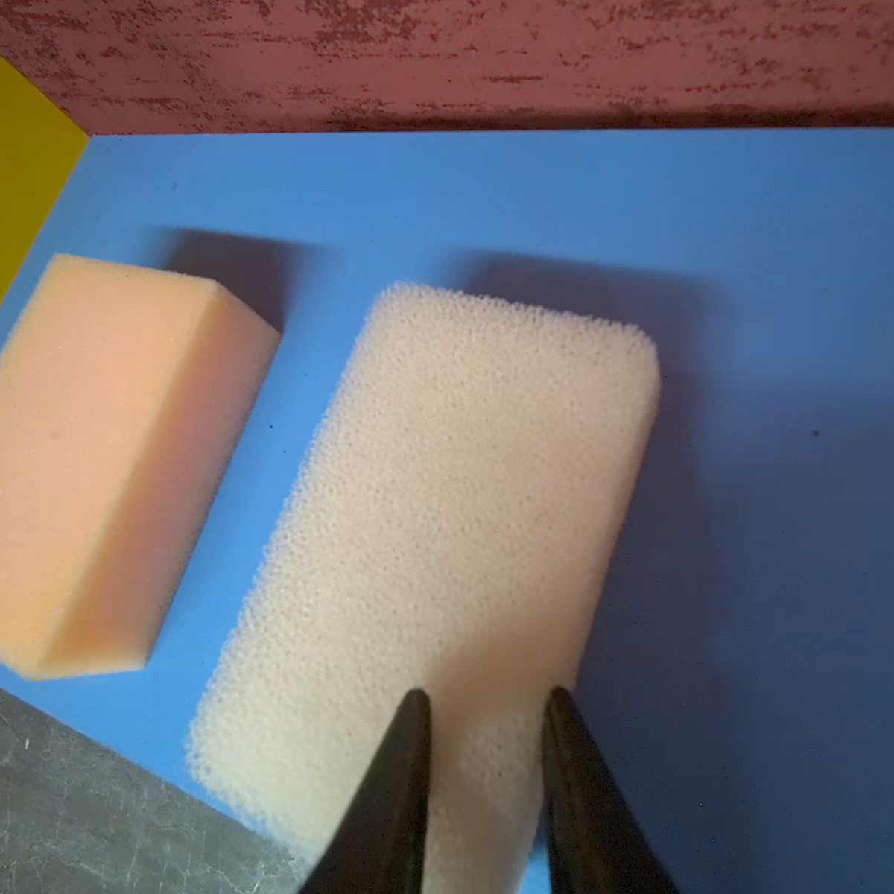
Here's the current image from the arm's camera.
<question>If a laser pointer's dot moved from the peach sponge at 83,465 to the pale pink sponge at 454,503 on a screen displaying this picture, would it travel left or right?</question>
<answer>right</answer>
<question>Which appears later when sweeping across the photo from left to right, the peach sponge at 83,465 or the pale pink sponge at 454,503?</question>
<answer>the pale pink sponge</answer>
